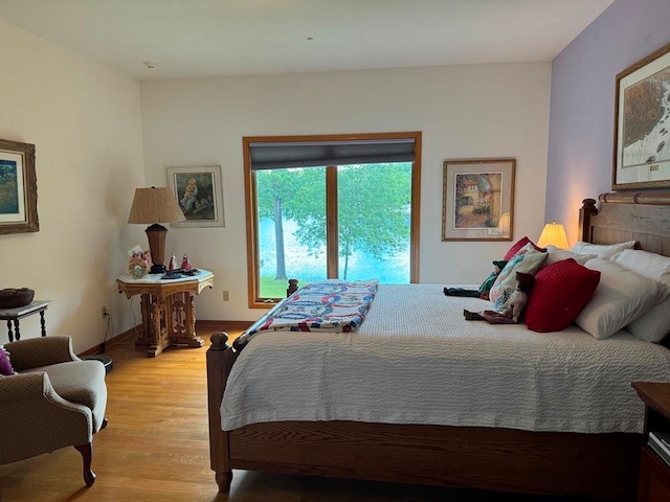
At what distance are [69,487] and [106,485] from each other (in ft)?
0.56

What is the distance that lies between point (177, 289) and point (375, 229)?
1.98 metres

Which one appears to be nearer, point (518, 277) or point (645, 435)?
point (645, 435)

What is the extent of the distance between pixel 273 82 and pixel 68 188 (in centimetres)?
209

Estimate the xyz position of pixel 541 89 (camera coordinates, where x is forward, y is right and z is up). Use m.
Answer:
(3.92, 1.90, 1.49)

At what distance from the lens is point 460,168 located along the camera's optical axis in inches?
161

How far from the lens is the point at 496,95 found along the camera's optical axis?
398cm

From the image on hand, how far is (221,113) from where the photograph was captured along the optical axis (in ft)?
14.2

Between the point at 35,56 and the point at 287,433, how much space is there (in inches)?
130

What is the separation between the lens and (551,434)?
1.76 m

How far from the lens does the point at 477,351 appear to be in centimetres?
180

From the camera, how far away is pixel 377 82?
4.09m

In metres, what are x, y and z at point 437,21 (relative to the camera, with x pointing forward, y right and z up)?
(3.00, 0.72, 1.62)

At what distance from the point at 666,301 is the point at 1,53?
416 cm

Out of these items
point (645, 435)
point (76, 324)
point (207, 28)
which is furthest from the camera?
point (76, 324)

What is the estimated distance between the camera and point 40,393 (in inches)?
76.5

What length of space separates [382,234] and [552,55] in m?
2.19

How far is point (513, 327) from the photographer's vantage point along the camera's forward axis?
2.02 meters

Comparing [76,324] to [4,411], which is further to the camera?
[76,324]

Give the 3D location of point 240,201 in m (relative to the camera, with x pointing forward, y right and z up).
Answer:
(4.41, -0.98, 0.51)

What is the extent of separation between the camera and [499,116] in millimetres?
3996

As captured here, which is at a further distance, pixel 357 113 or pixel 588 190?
pixel 357 113

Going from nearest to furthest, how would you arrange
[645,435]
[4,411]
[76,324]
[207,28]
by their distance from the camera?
[645,435], [4,411], [207,28], [76,324]
